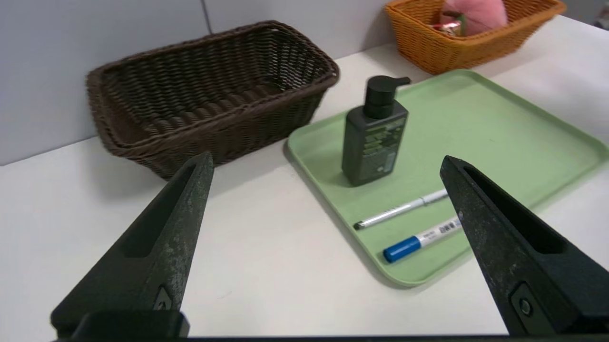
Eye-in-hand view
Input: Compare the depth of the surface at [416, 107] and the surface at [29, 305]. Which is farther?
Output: The surface at [416, 107].
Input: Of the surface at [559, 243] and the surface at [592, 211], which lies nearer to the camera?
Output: The surface at [559, 243].
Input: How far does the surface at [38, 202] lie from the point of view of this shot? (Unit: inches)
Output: ~15.6 inches.
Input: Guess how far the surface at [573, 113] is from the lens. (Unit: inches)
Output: ~18.7 inches.
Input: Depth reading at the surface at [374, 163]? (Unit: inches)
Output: ~14.5 inches.
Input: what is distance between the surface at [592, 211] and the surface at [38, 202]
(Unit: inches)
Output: ~27.0 inches.
